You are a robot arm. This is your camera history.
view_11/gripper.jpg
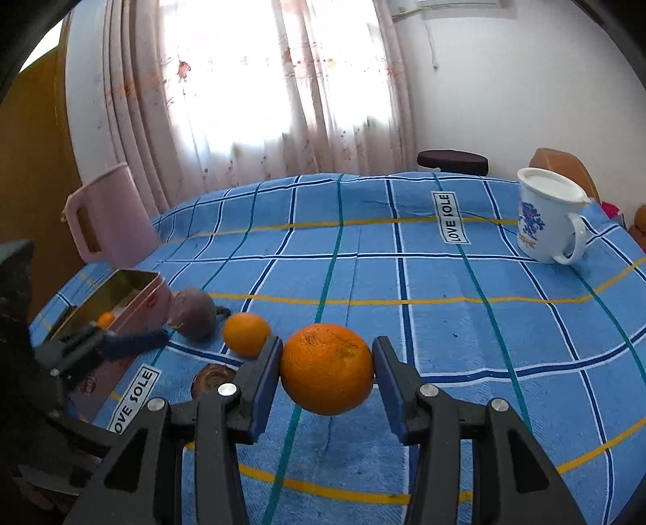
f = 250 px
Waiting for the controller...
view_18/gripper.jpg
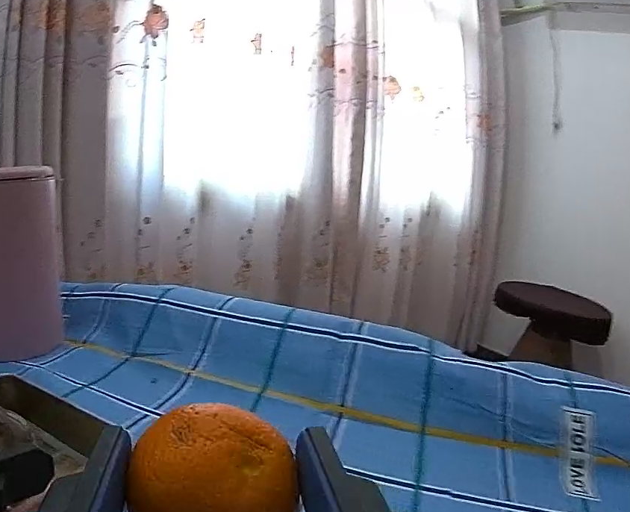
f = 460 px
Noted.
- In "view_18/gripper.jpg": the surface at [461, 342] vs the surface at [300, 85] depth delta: 97.0 centimeters
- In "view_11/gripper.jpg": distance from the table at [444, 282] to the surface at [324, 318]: 12.1 centimeters
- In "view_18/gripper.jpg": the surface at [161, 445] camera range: 9.7 centimeters
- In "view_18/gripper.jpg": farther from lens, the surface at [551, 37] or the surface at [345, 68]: The surface at [551, 37]
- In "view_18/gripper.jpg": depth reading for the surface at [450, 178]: 212.1 centimeters
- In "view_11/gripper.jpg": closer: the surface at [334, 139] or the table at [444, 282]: The table at [444, 282]
